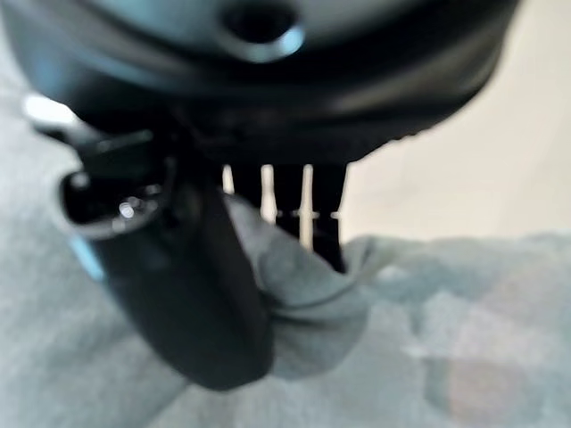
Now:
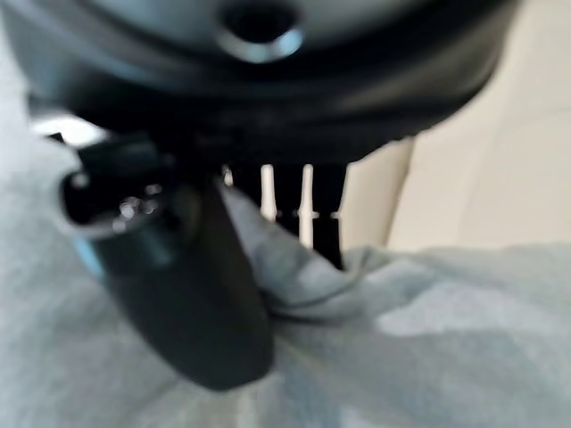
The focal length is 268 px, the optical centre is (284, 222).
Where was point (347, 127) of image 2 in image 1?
on the gripper
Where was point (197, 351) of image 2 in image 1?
on the gripper
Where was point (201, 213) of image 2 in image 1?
on the gripper
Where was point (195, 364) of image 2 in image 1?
on the gripper
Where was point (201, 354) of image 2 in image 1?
on the gripper
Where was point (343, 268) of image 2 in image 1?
on the gripper
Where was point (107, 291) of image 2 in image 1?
on the gripper
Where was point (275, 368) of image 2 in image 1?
moved
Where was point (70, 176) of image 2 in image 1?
on the gripper
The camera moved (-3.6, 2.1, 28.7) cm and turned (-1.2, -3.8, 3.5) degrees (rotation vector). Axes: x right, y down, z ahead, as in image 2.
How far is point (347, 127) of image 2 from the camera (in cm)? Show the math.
Match in image 1: it moves with the camera, so can't triangulate
Depth ~ 6.1 cm
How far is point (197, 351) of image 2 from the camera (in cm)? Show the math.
Match in image 1: it moves with the camera, so can't triangulate
Depth ~ 7.5 cm
